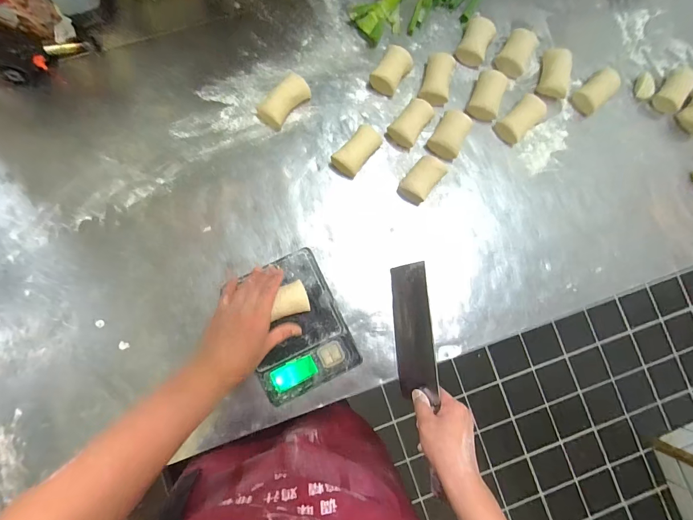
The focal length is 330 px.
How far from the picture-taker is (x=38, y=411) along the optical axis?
0.50m

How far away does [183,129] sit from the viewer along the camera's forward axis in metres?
0.56

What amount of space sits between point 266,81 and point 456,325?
0.53 metres

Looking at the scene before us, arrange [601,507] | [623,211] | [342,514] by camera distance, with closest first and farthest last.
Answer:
[342,514], [623,211], [601,507]

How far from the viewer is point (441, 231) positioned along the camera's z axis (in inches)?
22.73

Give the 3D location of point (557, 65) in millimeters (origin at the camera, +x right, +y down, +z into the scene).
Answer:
(371, -341, 589)

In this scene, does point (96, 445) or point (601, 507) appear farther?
point (601, 507)

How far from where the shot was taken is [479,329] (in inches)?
22.08

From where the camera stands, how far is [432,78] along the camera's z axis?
58.1 centimetres

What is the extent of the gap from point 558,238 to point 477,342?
0.769 ft

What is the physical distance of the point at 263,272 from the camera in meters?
0.47

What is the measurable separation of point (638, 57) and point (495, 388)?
1067 millimetres

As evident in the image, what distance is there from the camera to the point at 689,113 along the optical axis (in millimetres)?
603

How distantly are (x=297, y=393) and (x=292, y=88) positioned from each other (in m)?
0.49

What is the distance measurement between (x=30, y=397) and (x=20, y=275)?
18.6 centimetres

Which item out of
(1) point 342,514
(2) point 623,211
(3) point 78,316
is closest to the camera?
(1) point 342,514

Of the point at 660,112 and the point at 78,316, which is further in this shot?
the point at 660,112

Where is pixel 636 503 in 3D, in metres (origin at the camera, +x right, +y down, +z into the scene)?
(1.174, 0.985, 1.354)

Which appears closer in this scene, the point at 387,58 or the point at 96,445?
the point at 96,445

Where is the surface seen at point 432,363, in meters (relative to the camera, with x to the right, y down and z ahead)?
(0.118, 0.142, 0.459)

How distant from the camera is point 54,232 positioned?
0.53 metres

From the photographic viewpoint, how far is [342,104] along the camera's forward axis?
1.919 feet

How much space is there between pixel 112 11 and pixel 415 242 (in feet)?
2.21
